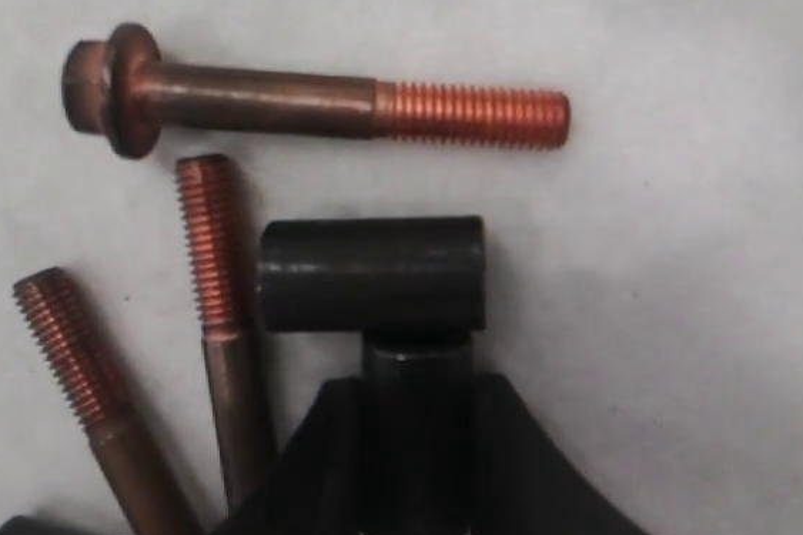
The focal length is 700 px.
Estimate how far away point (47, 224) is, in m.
0.121
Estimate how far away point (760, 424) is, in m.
0.119
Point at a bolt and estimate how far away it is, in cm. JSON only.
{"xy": [318, 103], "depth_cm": 10.5}
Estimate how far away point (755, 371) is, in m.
0.118
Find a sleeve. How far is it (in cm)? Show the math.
Location: (417, 451)
Endpoints: (367, 443), (469, 443)
Size in the image = 469 - 367 = 102 px
Physical size ≈ 1.5 cm
Distance = focal length * physical size / size in the image = 700 * 1.5 / 102 = 10.3 cm
